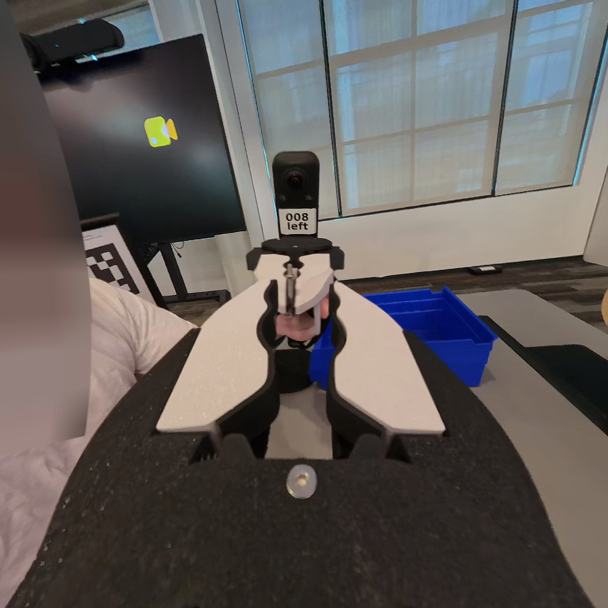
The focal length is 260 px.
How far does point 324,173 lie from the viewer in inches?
105.97

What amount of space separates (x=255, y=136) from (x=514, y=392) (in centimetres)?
290.6

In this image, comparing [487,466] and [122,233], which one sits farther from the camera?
[122,233]

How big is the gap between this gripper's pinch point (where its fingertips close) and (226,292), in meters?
1.880

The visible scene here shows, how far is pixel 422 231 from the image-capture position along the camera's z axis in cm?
273.3

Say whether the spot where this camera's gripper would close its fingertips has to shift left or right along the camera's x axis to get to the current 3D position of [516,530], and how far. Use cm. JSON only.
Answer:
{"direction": "right", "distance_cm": 3.9}

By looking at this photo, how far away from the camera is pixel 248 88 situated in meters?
2.382

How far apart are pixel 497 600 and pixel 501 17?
3.519m

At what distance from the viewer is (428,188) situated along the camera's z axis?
2639 mm

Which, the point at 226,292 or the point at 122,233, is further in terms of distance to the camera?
the point at 226,292

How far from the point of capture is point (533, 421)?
35.7 cm

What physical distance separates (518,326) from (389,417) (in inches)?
26.43

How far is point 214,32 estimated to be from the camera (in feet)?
6.824

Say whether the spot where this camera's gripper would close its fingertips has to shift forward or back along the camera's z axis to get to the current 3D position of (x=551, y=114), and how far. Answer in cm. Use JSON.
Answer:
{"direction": "forward", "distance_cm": 215.8}

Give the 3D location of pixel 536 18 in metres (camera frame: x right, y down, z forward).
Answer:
(1.886, -2.312, 2.069)

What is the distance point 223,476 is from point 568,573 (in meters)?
0.060

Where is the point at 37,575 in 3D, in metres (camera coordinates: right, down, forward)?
(-0.042, 0.043, 0.041)

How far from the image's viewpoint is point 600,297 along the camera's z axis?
6.490ft

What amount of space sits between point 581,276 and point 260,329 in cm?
343.0

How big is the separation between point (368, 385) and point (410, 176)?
3060 mm

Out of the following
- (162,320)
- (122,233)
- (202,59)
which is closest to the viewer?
(162,320)

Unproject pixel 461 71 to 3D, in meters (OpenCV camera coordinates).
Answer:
(1.385, -2.048, 2.243)

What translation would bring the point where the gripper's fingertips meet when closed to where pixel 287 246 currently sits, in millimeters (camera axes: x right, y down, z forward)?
(-15, -45, 105)

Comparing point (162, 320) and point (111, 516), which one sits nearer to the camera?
point (111, 516)

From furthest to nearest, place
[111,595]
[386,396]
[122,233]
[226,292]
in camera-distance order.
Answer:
[226,292] > [122,233] > [386,396] > [111,595]

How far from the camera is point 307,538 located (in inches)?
1.65

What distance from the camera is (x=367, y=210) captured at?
278.3 centimetres
